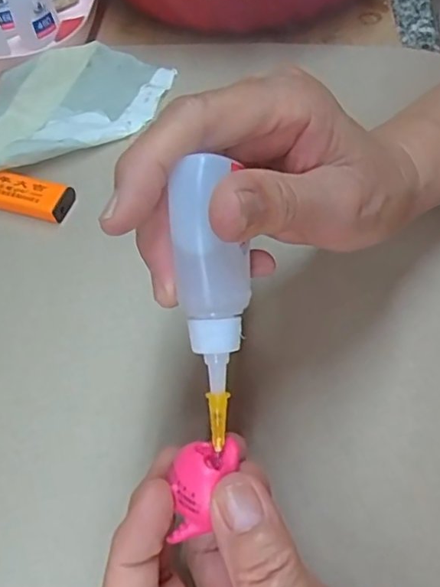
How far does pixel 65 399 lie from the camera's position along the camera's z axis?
271 mm

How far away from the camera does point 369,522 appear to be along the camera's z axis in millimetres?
228

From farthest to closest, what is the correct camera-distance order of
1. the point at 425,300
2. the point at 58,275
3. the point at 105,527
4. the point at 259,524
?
1. the point at 58,275
2. the point at 425,300
3. the point at 105,527
4. the point at 259,524

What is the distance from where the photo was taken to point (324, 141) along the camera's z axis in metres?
0.183

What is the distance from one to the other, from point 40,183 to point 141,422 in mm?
158

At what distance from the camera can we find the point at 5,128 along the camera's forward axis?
0.363m

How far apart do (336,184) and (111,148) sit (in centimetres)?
20.6

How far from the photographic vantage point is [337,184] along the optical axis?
0.184 metres

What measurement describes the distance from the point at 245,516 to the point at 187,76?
308 mm

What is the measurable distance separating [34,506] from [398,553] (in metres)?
0.150

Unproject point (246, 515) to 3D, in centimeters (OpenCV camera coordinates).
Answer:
(0.8, 6.5, 17.0)

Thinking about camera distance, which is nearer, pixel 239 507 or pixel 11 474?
pixel 239 507

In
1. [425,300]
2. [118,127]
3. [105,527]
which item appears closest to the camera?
[105,527]

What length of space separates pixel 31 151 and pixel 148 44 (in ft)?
0.457

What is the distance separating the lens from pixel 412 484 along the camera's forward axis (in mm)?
236

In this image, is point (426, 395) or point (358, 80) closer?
point (426, 395)

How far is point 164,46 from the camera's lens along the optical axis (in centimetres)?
40.0

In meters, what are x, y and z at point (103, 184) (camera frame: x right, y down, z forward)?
(-0.073, -0.068, 0.337)

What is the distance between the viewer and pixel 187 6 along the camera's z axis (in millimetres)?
358

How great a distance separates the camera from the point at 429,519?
229mm

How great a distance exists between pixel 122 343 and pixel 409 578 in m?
0.157

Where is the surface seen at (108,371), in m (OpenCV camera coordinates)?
(-0.055, 0.037, 0.275)

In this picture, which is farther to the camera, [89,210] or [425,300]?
[89,210]
